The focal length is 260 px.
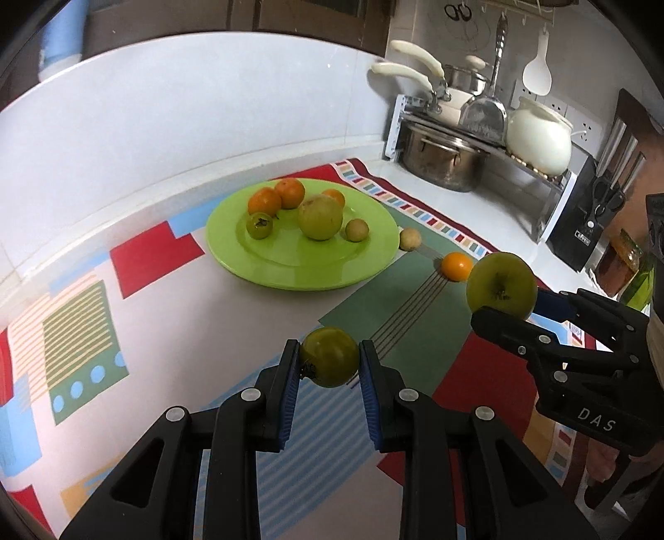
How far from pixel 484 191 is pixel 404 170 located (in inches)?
8.99

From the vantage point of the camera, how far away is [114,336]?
16.6 centimetres

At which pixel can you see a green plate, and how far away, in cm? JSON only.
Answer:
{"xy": [369, 266], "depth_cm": 23.9}

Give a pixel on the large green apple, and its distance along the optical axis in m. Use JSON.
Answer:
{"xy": [501, 285], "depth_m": 0.123}

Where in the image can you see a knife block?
[589,224]

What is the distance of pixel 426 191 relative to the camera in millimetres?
447

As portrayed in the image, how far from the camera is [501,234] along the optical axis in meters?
0.374

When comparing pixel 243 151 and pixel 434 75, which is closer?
pixel 243 151

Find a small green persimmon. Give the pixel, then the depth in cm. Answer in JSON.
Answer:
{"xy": [330, 356], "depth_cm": 10.4}

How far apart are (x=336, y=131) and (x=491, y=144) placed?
308 mm

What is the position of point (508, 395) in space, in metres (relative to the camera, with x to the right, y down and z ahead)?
(0.160, 0.101, 0.169)

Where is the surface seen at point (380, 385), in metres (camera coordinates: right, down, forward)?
(0.018, 0.037, 0.085)

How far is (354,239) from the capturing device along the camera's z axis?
277 millimetres

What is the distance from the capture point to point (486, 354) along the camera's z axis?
0.200m

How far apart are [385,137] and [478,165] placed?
0.756 ft

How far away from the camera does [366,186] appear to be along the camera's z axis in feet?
1.338

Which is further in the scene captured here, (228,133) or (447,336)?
(228,133)

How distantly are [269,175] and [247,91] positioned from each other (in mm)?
137

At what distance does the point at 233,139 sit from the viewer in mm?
293

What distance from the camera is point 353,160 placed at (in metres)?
0.439

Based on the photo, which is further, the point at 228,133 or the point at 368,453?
the point at 228,133
